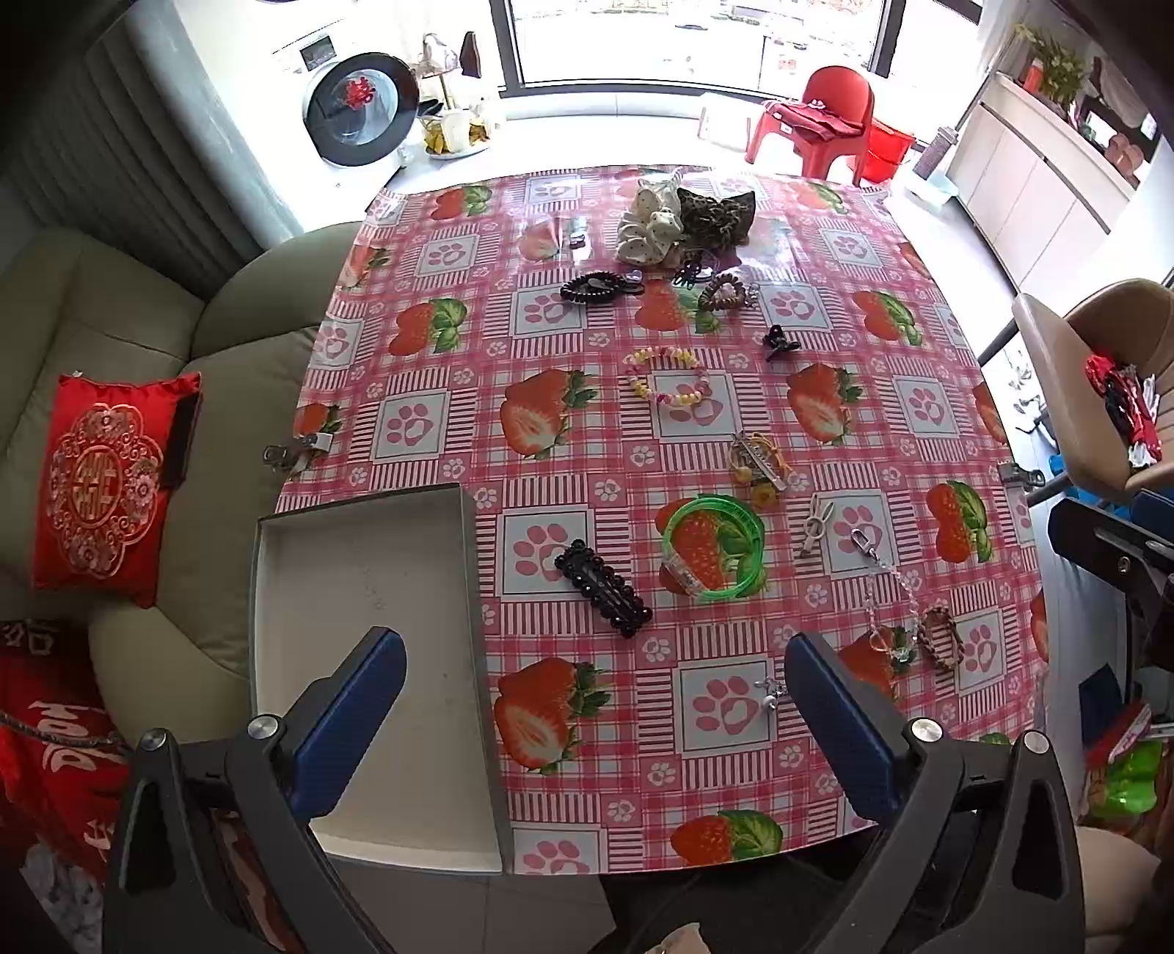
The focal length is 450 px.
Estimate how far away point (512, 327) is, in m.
0.41
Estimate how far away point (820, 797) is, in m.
0.26
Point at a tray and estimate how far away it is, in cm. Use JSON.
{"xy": [336, 571], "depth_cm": 33.5}
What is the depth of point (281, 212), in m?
0.64
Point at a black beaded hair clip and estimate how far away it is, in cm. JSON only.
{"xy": [596, 581], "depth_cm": 32.1}
